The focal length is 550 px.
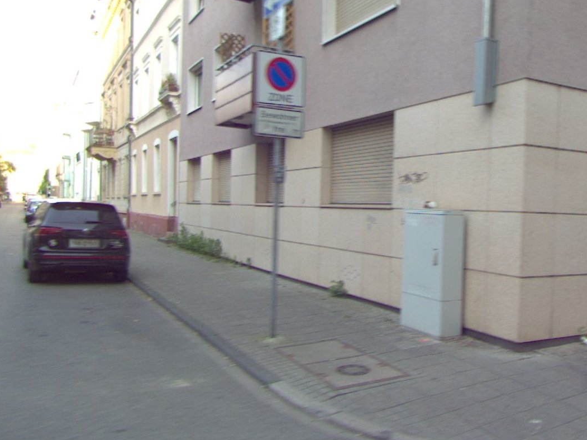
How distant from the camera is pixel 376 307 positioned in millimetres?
7685

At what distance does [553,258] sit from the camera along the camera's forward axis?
5789 millimetres

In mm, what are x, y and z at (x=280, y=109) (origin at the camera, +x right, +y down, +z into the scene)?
(-140, -1237, 6435)

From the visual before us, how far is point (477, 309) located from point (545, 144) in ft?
6.24

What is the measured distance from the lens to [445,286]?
6.16 metres

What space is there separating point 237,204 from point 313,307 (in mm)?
5983

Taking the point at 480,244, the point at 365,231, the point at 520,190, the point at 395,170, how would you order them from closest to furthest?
the point at 520,190
the point at 480,244
the point at 395,170
the point at 365,231

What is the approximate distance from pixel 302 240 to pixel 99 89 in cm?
3479

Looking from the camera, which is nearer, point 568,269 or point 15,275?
point 568,269

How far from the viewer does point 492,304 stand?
19.1ft

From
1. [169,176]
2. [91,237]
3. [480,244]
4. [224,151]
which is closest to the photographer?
[480,244]

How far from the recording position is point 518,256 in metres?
5.57

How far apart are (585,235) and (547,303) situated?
3.08 feet

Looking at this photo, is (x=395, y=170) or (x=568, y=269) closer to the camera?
(x=568, y=269)

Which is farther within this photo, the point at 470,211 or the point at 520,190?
the point at 470,211

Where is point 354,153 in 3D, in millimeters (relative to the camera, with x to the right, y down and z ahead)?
(1002, -1045, 8951)

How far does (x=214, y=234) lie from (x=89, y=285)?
15.5ft

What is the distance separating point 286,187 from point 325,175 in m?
1.31

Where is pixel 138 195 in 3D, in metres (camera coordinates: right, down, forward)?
(-7.08, -1.09, 26.21)

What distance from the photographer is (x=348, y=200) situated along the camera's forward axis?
28.1 feet

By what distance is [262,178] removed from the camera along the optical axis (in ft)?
41.4

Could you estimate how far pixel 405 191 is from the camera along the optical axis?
7.36 m

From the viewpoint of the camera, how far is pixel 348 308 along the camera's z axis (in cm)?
784
